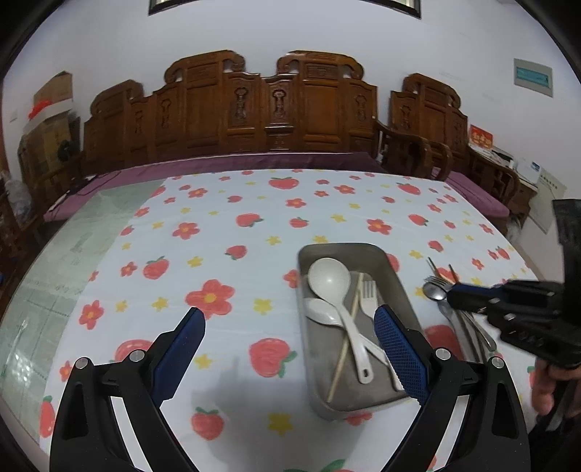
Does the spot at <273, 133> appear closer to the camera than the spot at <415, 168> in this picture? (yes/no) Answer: no
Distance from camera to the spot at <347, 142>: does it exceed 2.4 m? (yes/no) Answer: no
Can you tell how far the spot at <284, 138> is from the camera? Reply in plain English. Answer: About 1.174 m from the camera.
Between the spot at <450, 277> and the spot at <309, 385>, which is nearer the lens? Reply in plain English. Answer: The spot at <309, 385>.
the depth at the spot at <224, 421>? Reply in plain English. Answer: Its depth is about 0.165 m.
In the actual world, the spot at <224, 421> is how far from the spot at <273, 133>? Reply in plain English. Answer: Estimated: 1.290 m.
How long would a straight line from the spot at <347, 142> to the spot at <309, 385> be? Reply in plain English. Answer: It comes to 1.298 m.
